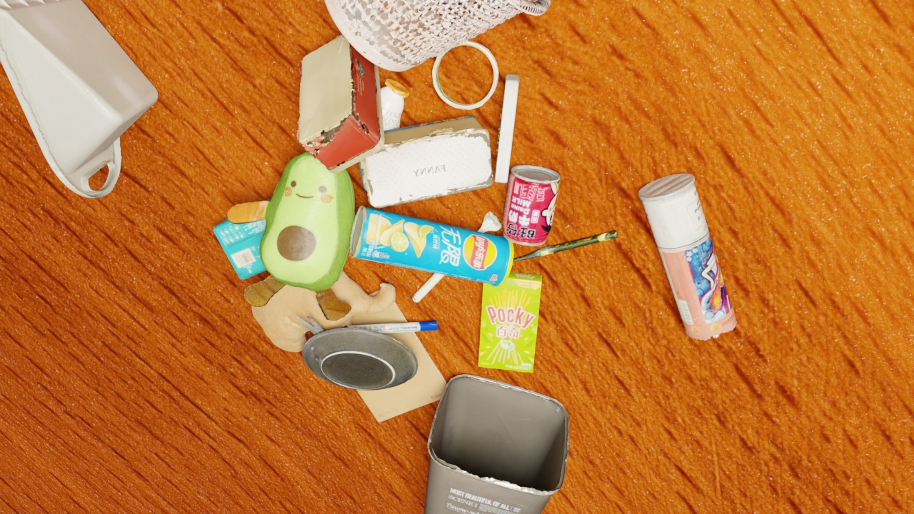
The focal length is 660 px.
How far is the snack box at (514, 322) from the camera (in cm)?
97.6
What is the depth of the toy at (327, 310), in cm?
99.4
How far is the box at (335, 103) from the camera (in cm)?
80.8
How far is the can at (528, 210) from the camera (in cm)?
87.6
